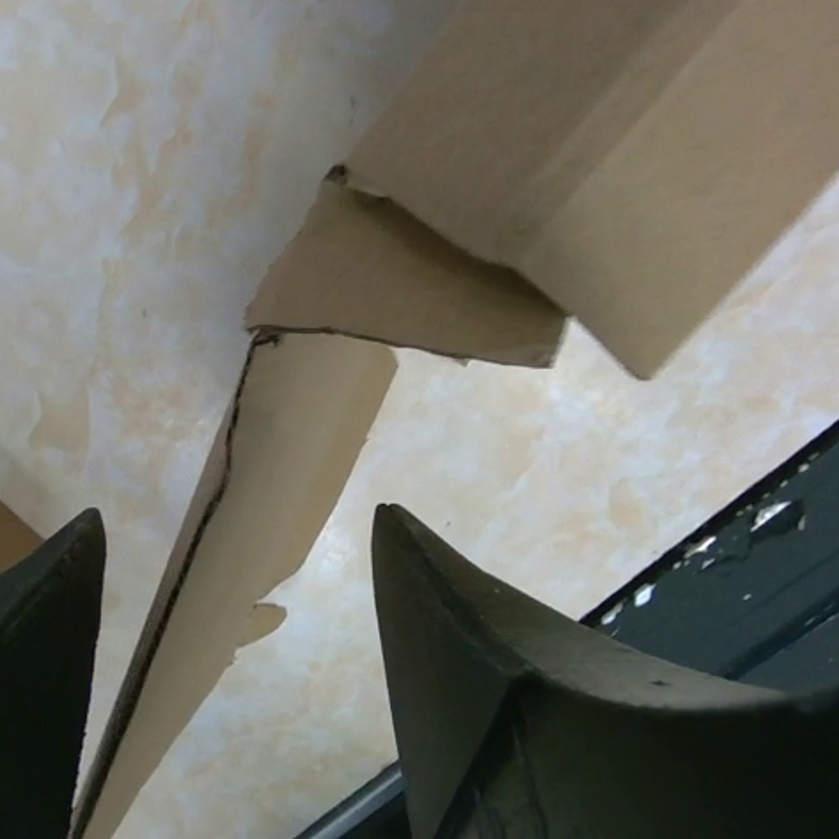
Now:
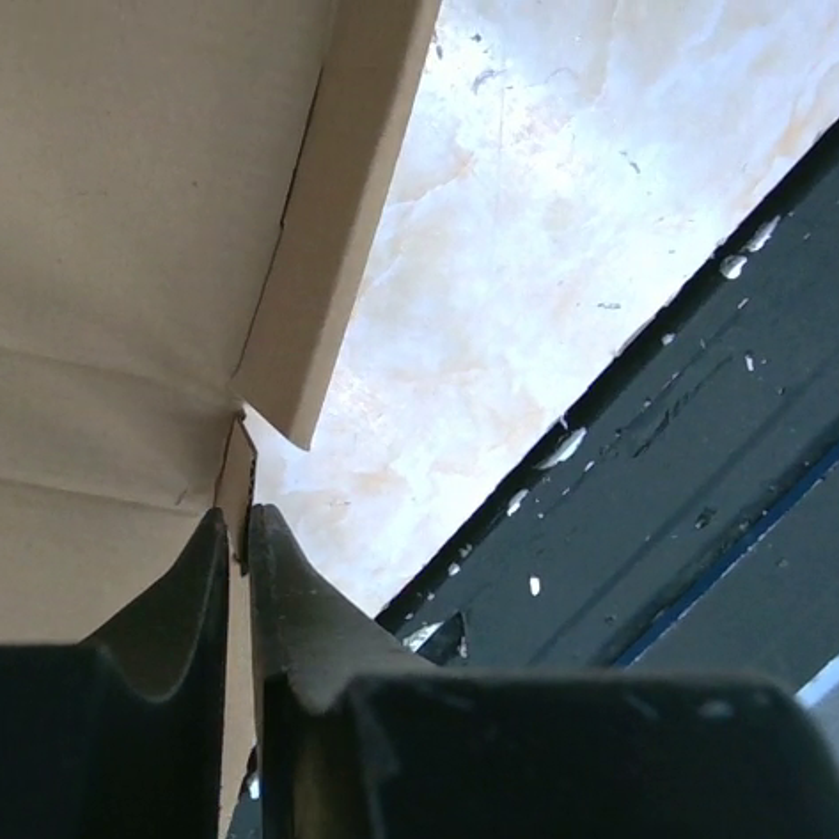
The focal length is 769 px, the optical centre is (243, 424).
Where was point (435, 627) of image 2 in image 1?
[783, 505]
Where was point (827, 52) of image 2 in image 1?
out of view
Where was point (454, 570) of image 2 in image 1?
[804, 468]
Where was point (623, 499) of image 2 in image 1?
out of view
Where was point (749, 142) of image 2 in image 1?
out of view
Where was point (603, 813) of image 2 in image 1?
on the gripper
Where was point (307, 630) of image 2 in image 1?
on the gripper
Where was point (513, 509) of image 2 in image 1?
out of view
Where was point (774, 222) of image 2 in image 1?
out of view
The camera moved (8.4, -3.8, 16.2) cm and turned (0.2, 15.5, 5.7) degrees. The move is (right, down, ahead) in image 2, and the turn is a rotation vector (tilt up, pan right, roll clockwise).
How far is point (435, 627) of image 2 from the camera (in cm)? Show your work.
Match in image 1: (783, 505)
Lens distortion: small
With the camera's turn undone = (783, 505) rotated by (-0.2, -15.5, -5.7) degrees = (521, 459)
Shift in y = 459 - 627 = -168 px
Pixels from centre = 459 - 424 = 35 px
Depth = (focal length * move down - pixels from centre * move ahead) / shift = (769 * (-3.8) - 35 * 16.2) / (-168) = (-2922.2 - 567) / (-168) = -3489.2 / (-168) = 20.8 cm
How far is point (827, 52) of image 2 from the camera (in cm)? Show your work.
Match in image 1: out of view, so can't triangulate
Depth by eye: about 17.0 cm
